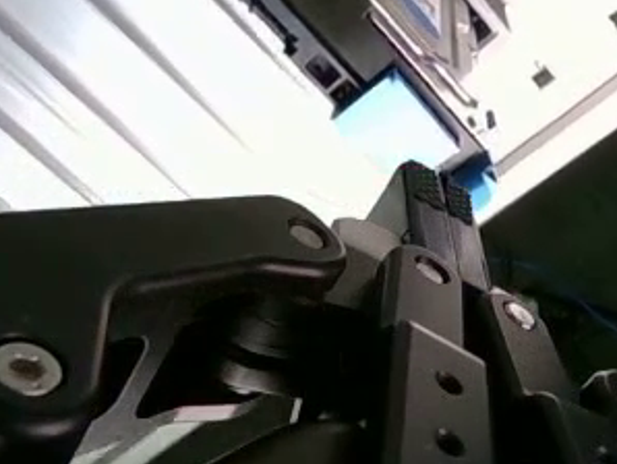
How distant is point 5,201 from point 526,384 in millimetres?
362

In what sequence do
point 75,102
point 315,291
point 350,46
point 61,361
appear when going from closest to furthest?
point 61,361
point 315,291
point 350,46
point 75,102

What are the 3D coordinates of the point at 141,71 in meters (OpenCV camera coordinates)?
(-0.073, -0.071, 0.376)

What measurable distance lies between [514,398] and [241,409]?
37mm

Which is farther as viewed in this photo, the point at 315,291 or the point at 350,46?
the point at 350,46

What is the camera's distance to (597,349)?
1.390 meters

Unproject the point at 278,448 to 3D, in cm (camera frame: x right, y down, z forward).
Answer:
(-0.3, 2.2, 8.3)

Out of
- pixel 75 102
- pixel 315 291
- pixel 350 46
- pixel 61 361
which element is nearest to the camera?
pixel 61 361

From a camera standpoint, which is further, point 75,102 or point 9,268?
point 75,102

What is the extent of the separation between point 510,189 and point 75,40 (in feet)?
0.679

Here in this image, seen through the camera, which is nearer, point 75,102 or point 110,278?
point 110,278

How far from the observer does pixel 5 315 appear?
0.255 feet

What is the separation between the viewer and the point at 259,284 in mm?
107

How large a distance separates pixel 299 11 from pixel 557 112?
202 millimetres

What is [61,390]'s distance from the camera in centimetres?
7.3

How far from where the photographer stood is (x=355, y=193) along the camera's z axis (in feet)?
1.294

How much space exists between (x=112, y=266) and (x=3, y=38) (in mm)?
319

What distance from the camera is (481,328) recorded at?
0.404ft

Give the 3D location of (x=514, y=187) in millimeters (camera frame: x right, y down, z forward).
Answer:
(97, -21, 381)

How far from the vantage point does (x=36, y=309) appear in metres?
0.080

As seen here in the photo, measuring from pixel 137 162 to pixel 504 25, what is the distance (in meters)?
0.186

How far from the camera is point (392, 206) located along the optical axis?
15.7 cm

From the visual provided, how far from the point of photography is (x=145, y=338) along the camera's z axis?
97 millimetres
